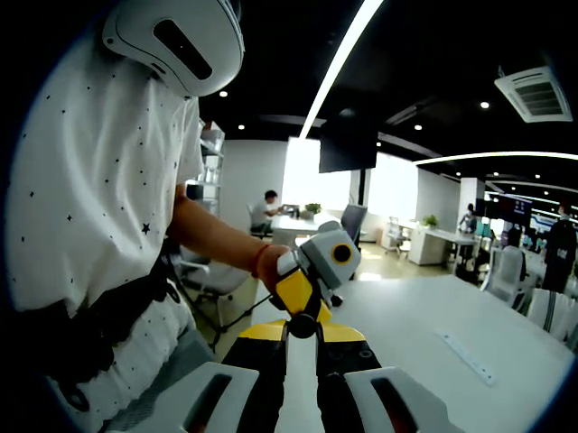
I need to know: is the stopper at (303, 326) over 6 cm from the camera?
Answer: yes
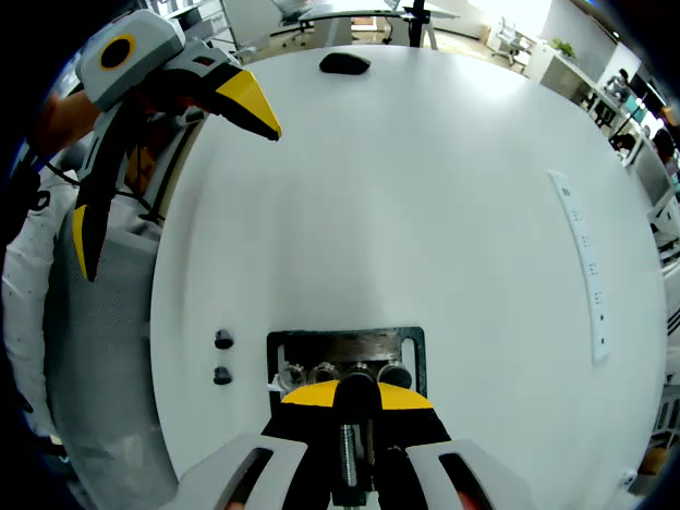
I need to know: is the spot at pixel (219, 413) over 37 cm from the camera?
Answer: no
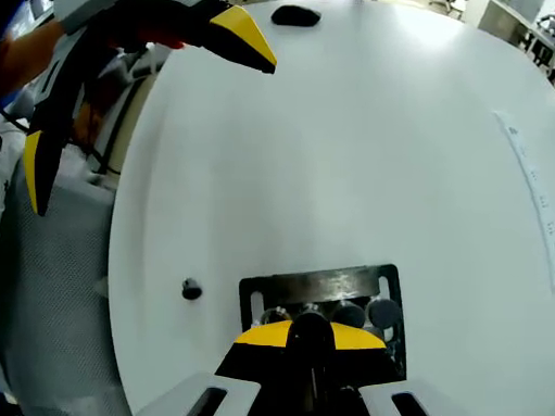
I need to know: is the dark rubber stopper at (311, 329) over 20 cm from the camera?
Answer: no
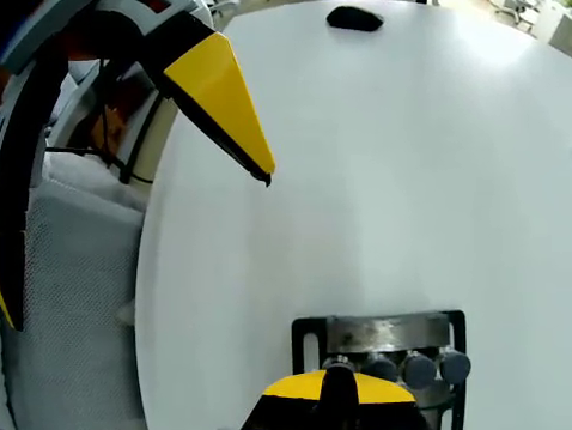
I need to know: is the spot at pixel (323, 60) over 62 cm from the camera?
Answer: no
